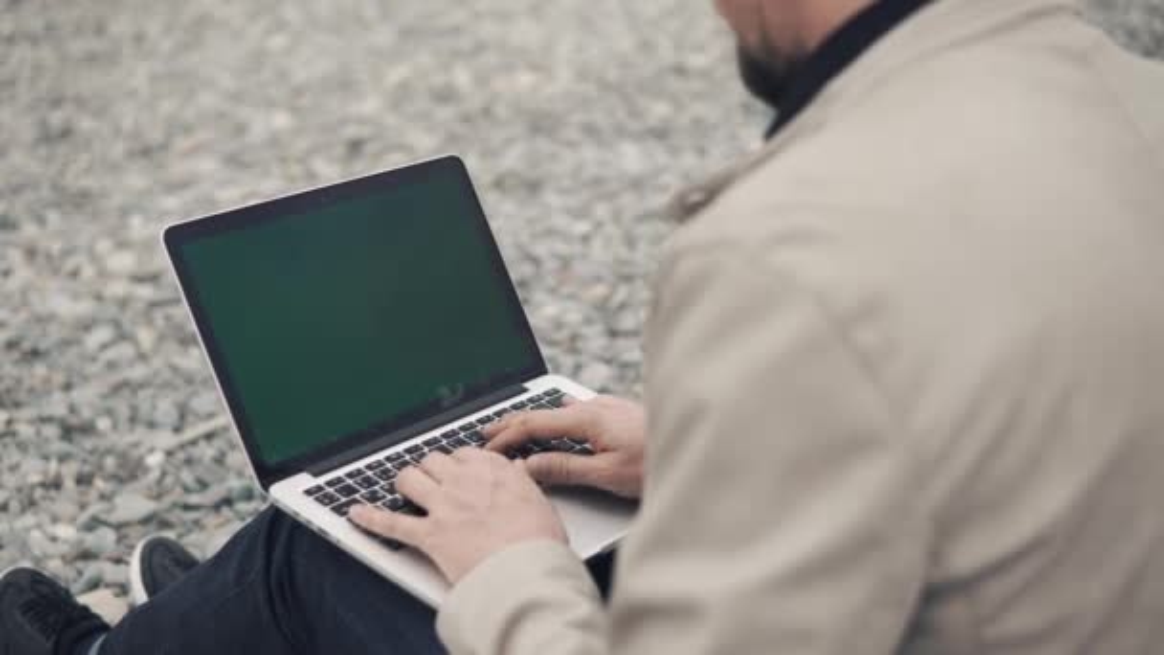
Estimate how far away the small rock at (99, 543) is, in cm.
293.9
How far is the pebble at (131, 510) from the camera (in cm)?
306.1
